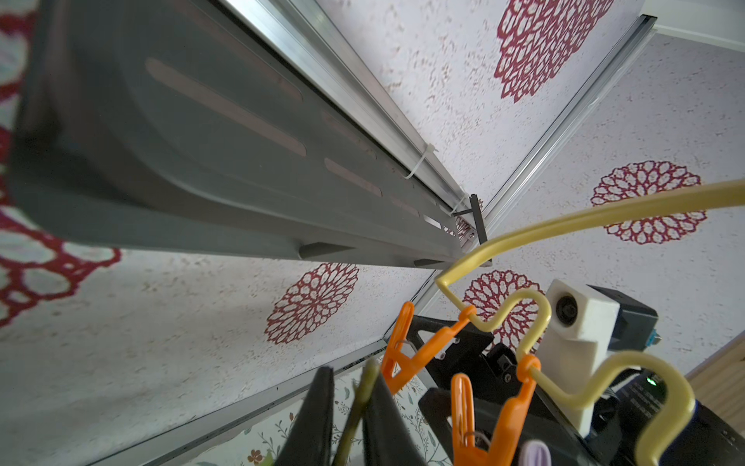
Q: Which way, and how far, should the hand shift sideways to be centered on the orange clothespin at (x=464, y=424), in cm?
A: Right: 5.8 centimeters
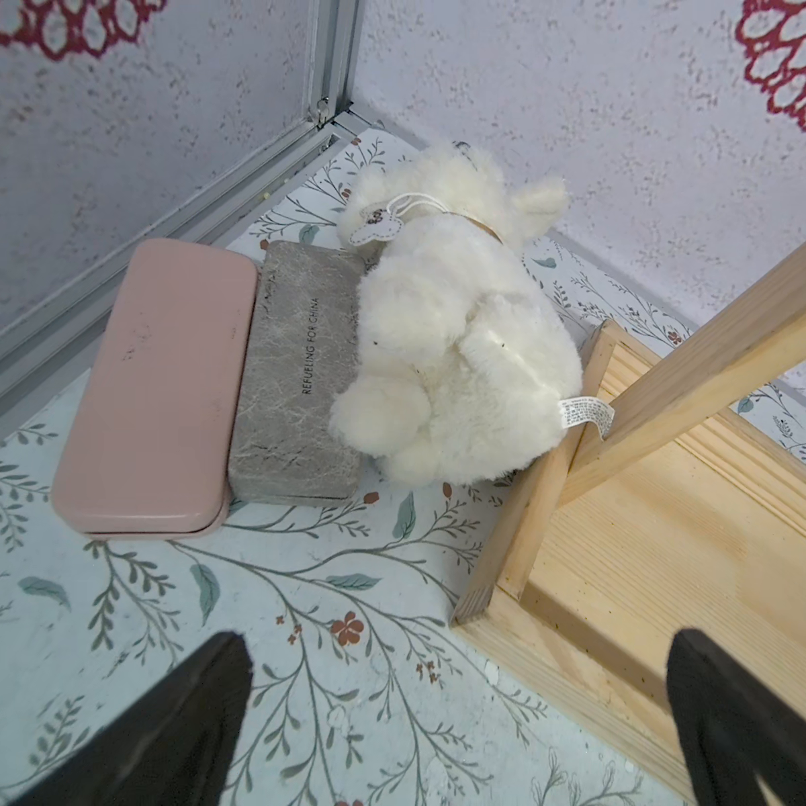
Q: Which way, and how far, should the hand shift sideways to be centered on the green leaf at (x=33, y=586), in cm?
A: Left: 19.5 centimeters
